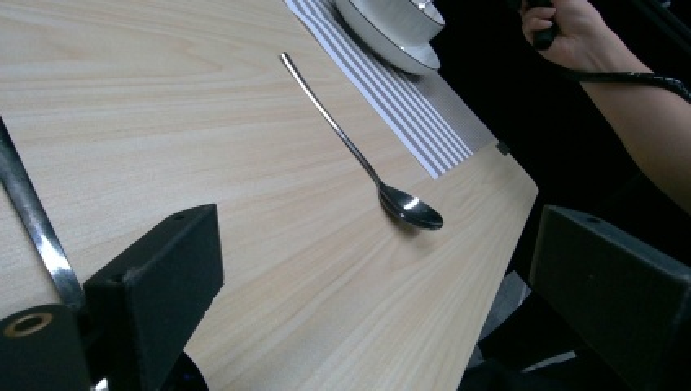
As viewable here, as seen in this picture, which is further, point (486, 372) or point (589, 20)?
point (589, 20)

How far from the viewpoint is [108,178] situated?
0.139 meters

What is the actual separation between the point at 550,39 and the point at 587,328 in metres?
0.478

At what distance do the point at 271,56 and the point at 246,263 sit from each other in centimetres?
18.6

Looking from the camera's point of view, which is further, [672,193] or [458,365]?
[672,193]

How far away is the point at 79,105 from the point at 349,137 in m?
0.172

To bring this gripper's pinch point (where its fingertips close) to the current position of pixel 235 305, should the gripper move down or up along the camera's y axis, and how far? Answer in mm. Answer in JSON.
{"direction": "down", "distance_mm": 36}

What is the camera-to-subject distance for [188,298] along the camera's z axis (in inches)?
3.03

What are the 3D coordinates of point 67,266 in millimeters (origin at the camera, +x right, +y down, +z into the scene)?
(-89, 23, 113)

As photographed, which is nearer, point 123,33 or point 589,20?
point 123,33

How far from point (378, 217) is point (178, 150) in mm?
127

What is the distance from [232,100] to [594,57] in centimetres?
42.6

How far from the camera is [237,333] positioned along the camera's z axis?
0.438 ft

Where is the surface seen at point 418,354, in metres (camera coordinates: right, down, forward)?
(0.038, 0.082, 0.183)

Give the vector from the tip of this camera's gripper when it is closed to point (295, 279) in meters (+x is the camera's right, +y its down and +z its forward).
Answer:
(-0.033, 0.031, 0.051)

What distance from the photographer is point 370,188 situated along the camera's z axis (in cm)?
25.1

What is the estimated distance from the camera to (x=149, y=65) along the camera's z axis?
0.189 m

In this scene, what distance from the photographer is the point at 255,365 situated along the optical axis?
13.0cm

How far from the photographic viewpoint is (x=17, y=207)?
11.4 cm

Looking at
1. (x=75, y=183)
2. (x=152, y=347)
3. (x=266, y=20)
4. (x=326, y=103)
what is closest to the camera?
(x=152, y=347)

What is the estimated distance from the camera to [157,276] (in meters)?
0.065

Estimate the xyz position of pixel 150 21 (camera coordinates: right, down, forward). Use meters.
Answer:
(-0.118, -0.105, 0.212)

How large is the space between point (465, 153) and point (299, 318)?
331 millimetres

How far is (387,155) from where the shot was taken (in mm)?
296

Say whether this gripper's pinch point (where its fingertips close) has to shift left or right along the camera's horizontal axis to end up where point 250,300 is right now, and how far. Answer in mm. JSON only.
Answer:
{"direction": "left", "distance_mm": 49}

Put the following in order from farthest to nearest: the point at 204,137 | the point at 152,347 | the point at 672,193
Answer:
the point at 672,193 > the point at 204,137 > the point at 152,347

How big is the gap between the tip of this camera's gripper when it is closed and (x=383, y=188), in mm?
141
